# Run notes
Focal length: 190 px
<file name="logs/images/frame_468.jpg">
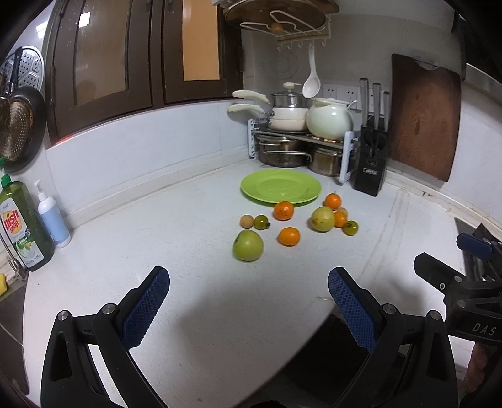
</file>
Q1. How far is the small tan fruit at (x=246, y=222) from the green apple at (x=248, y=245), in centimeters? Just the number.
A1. 9.4

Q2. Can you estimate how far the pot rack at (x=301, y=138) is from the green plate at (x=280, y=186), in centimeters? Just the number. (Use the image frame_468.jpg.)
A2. 18.3

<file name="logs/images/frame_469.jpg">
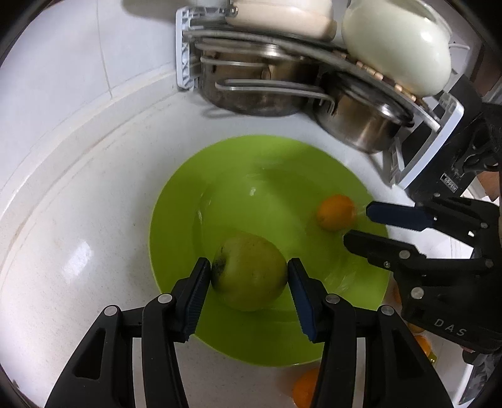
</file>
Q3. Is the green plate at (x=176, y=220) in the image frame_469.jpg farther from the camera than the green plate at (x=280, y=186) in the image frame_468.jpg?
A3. nope

